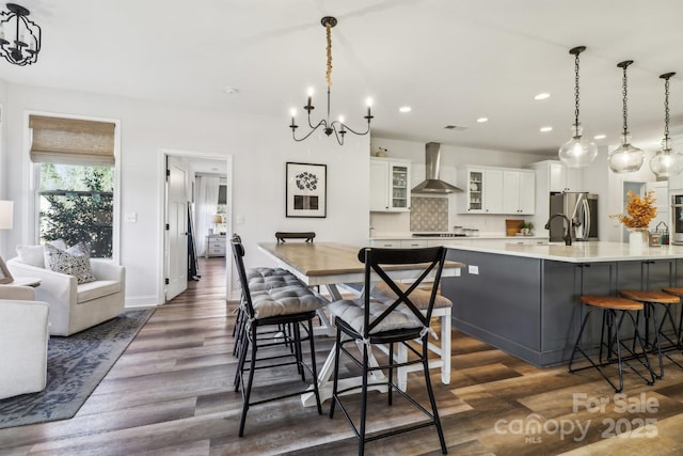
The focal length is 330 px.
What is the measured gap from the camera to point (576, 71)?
308 cm

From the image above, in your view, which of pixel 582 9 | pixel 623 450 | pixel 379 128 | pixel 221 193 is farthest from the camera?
pixel 221 193

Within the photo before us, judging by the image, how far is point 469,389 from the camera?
217cm

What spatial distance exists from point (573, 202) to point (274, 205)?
546cm

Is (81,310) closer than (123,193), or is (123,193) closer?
(81,310)

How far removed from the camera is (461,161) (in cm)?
643

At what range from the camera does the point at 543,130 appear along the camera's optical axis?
17.1ft

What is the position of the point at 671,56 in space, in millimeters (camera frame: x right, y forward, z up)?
(2897, 2881, 1507)

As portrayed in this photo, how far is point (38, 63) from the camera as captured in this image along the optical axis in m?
3.17

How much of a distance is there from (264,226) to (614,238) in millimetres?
6484

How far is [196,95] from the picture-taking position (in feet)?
12.8

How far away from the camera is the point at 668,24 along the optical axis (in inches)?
95.2

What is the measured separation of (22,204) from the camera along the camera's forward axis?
374 centimetres

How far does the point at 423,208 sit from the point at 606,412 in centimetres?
460

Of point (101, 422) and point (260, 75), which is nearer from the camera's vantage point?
point (101, 422)

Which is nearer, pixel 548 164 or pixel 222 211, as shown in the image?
pixel 548 164

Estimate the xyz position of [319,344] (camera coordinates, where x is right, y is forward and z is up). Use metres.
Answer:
(-0.20, 2.98, -1.05)

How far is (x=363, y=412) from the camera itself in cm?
146

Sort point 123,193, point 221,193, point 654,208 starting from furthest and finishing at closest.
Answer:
point 221,193 > point 123,193 > point 654,208

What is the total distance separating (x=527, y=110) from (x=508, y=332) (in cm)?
304

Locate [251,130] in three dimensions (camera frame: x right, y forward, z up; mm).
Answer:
(-1256, 4574, 1352)

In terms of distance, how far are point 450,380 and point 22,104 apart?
5.21 meters

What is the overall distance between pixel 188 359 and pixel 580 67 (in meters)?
4.35
